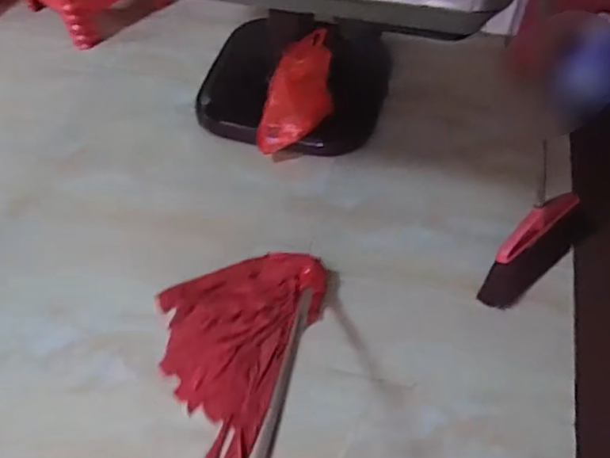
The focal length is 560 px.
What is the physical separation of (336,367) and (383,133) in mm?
713

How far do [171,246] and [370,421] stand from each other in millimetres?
614

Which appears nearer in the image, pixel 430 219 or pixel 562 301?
pixel 562 301

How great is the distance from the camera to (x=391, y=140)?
1.62m

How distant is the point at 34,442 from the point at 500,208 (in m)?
1.18

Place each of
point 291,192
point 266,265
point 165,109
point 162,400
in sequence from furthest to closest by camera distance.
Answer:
point 165,109 → point 291,192 → point 266,265 → point 162,400

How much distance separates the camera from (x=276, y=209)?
1406mm

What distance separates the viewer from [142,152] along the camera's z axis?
5.113ft

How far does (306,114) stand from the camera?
145.5 centimetres

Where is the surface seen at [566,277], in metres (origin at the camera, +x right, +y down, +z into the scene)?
(0.590, 0.110, 1.273)

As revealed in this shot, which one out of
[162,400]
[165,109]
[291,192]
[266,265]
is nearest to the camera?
[162,400]

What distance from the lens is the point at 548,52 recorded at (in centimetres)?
146.2

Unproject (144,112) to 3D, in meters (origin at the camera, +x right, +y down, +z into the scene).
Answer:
(-0.467, -0.338, 1.645)

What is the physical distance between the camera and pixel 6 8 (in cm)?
191.2

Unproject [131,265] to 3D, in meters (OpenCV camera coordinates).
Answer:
(-0.410, 0.085, 1.336)

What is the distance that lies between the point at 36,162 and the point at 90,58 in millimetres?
426

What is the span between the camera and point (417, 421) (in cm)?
112.4

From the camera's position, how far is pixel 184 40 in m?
1.75

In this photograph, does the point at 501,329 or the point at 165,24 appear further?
the point at 165,24

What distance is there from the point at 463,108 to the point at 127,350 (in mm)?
1087

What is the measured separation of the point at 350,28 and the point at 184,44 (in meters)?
0.57

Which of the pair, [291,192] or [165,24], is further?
[165,24]

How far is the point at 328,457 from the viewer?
1.11m
